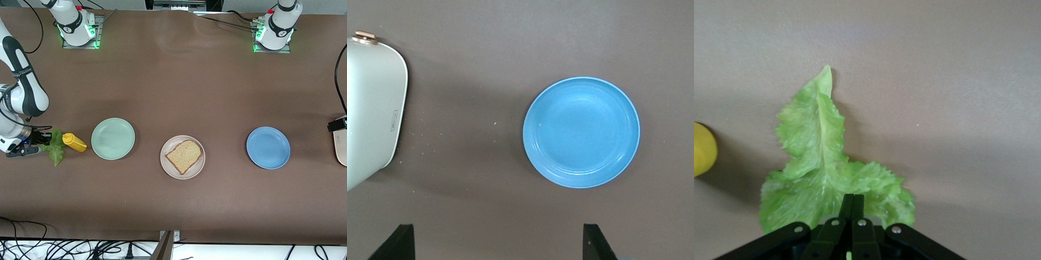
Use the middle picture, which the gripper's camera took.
How far forward of the tool tip is the white toaster at [353, 127], along the tool axis?
[A] 21 cm [B] 12 cm
A
How far are the fingers' ends from the blue plate at [581, 132]?
[A] 37 cm [B] 21 cm
A
Sideways and up-down adjustment to point the claw at the white toaster at [353, 127]?
[A] 21 cm to the right; 4 cm up [B] 21 cm to the right; 4 cm down [C] 21 cm to the left; 4 cm down [D] 21 cm to the left; 4 cm up
D
